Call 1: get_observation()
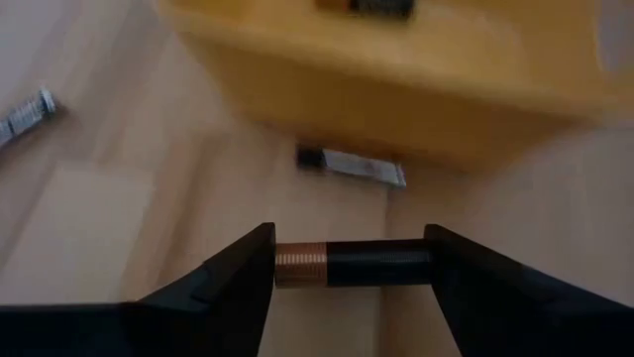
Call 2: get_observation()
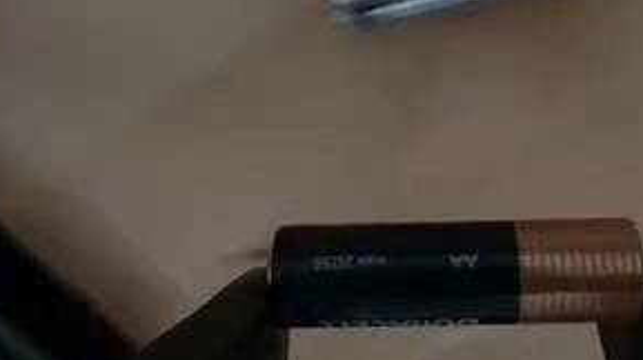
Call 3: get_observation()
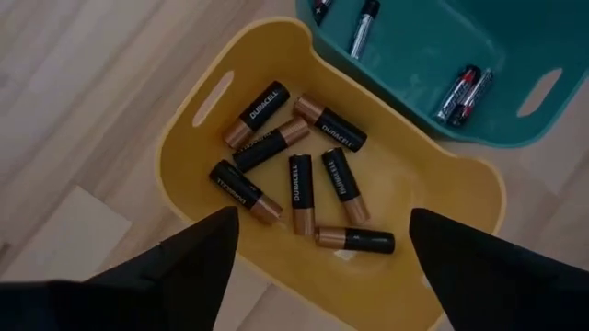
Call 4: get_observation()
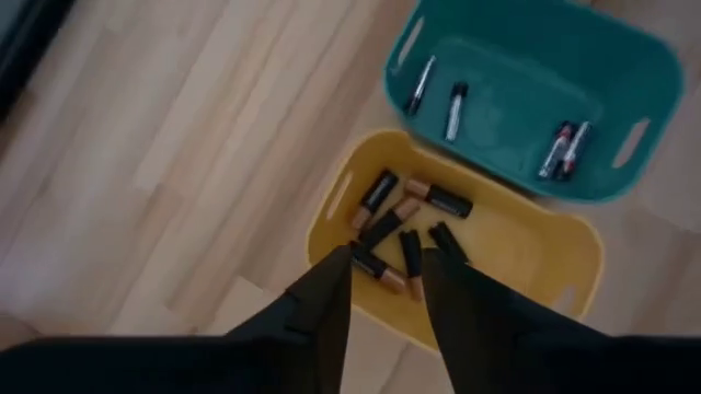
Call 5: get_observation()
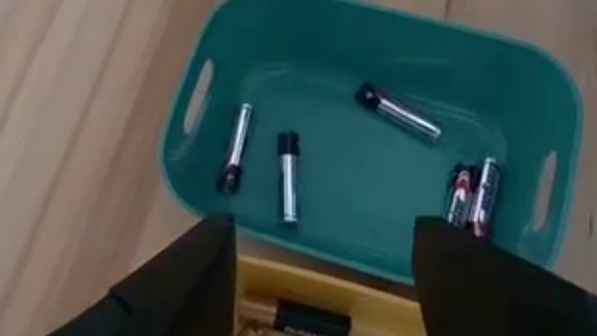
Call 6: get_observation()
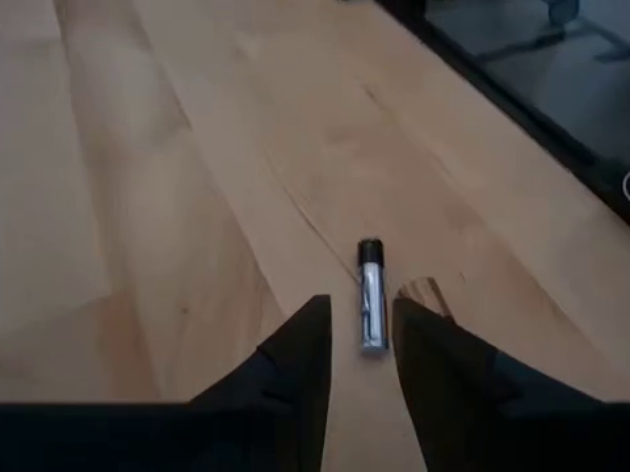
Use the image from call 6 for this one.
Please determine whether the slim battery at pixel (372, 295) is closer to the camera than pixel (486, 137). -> yes
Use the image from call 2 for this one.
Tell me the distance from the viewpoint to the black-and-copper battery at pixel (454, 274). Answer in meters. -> 0.089m
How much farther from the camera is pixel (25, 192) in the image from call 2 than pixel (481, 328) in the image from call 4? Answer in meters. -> 0.106m
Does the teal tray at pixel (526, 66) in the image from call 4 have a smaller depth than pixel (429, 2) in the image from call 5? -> yes
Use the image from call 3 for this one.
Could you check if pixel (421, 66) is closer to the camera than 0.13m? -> no
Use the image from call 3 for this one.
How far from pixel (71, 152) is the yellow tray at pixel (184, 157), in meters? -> 0.087m
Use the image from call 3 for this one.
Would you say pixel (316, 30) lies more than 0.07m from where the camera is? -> yes
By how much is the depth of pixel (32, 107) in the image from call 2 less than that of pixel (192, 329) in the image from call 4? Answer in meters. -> 0.110m
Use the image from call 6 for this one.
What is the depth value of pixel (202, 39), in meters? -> 0.255m
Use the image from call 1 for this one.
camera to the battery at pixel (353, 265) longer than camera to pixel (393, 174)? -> no
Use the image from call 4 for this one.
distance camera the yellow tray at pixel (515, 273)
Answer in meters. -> 0.245m
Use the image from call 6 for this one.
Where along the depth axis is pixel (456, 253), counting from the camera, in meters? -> 0.165m
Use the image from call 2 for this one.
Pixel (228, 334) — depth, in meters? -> 0.082m
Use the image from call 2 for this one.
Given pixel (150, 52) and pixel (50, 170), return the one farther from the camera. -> pixel (50, 170)
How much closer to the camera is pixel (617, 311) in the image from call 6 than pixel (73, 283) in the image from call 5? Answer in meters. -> 0.137m
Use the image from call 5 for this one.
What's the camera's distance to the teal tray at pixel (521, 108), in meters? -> 0.275m
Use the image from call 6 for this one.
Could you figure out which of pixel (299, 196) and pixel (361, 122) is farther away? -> pixel (361, 122)
